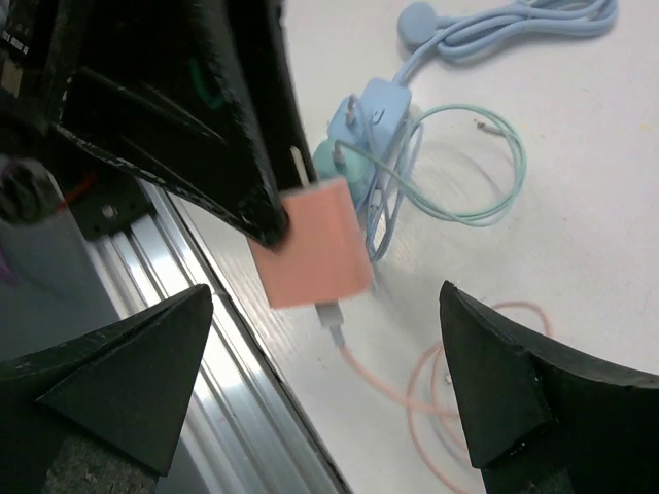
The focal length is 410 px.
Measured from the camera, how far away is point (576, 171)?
367 millimetres

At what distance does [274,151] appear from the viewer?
162 mm

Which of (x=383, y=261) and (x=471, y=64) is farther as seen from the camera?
(x=471, y=64)

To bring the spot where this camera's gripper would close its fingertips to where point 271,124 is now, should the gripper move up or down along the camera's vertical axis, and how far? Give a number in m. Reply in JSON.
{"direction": "up", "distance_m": 0.066}

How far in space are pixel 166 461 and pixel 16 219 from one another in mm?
406

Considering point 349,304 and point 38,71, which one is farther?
point 349,304

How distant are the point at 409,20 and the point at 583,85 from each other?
18.0cm

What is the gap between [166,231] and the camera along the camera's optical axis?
38.8 centimetres

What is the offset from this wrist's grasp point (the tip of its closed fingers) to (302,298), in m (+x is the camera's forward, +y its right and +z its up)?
(0.005, -0.008, -0.002)

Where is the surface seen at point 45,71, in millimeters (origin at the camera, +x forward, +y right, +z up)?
(125, -91, 54)

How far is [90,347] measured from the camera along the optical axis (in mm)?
88

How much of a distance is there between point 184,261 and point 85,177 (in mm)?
136

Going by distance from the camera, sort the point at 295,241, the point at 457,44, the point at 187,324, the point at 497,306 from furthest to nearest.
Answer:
the point at 457,44
the point at 497,306
the point at 295,241
the point at 187,324

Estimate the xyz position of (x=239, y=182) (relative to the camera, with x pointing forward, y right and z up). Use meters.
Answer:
(0.139, -0.034, 0.021)

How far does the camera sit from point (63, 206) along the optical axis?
0.40m

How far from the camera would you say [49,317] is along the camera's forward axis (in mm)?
374

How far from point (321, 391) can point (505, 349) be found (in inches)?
10.85

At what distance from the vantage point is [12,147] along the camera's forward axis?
0.33 meters

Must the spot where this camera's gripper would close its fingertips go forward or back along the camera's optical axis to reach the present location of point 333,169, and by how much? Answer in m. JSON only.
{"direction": "forward", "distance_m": 0.165}

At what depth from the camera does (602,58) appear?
0.39 m

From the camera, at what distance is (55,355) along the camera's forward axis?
0.08m

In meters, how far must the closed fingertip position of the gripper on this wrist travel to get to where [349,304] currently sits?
0.21

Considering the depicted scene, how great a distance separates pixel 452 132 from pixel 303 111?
0.15 m

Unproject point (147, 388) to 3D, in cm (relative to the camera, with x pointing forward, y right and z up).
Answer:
(10.1, -4.8, -3.6)

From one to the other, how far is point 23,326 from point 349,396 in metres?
0.31

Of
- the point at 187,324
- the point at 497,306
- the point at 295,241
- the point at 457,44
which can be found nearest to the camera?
the point at 187,324

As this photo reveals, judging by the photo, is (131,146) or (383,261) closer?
(131,146)
